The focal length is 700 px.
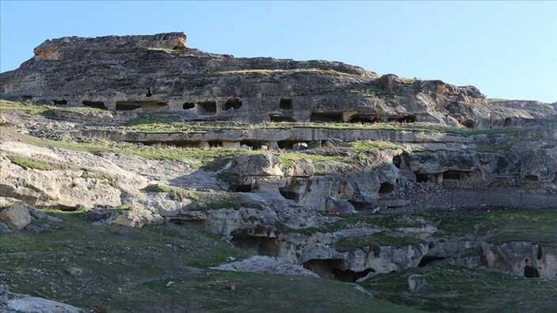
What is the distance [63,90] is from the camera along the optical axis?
5744 cm

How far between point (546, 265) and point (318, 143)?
58.8 ft

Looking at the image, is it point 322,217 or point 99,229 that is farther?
point 322,217

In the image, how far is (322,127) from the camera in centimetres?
4800

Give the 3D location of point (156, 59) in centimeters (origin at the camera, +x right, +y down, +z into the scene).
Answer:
(-1063, -842, 6100)

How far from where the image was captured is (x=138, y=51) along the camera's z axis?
62000 mm

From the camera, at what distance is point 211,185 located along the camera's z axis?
109 feet

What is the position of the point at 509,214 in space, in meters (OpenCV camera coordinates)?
(11.29, 2.82, 34.19)

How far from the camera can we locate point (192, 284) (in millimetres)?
18703

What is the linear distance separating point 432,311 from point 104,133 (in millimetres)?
27287

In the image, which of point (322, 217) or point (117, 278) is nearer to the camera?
point (117, 278)

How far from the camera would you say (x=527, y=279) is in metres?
26.5

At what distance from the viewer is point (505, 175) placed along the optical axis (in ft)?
139

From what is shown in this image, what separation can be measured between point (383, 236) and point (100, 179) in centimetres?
1241

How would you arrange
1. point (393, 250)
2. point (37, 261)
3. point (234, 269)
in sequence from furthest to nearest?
point (393, 250), point (234, 269), point (37, 261)

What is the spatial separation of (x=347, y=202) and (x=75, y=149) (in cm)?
1348

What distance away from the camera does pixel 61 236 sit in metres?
20.8

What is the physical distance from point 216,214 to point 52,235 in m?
8.80

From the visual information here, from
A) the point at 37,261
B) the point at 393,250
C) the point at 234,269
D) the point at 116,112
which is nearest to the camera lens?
the point at 37,261

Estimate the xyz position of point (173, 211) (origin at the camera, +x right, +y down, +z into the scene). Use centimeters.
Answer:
(-414, 220, 2772)

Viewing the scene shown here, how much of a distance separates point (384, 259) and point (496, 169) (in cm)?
1640

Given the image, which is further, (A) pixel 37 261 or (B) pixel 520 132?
(B) pixel 520 132

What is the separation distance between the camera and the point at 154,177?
31.8 m
